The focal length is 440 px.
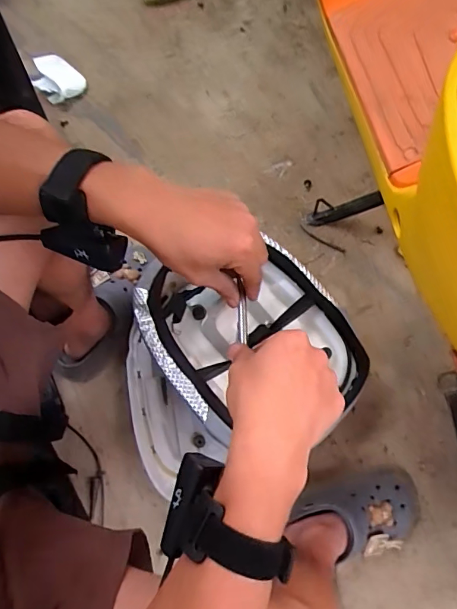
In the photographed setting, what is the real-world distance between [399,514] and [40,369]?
0.577 meters

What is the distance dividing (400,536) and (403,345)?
12.67 inches

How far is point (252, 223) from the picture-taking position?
35.8 centimetres

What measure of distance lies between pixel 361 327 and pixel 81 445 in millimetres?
544

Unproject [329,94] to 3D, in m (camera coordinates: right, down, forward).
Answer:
(0.221, -0.458, 0.967)

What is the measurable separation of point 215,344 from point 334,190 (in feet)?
1.411

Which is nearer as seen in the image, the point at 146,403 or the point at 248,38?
the point at 146,403

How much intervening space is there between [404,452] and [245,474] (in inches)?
23.70

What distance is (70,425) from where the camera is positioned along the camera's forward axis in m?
0.750

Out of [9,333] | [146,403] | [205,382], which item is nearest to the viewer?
[9,333]

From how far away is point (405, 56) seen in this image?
2.464ft

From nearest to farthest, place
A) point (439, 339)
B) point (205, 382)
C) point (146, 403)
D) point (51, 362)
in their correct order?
point (51, 362)
point (205, 382)
point (146, 403)
point (439, 339)

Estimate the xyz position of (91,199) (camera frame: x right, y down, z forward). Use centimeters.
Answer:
(-10.4, -7.9, 33.5)

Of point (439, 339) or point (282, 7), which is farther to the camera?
point (282, 7)

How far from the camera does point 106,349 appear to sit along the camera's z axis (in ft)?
2.549

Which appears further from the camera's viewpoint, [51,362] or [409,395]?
[409,395]

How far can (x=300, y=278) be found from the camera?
69.9cm

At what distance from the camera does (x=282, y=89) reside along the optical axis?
0.995 metres

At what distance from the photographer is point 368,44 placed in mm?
756

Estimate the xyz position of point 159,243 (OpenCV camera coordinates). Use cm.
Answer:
(-5.4, -4.8, 34.6)

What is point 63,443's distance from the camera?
74.8cm

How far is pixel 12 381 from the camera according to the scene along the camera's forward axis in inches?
19.10

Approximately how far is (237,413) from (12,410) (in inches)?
13.05
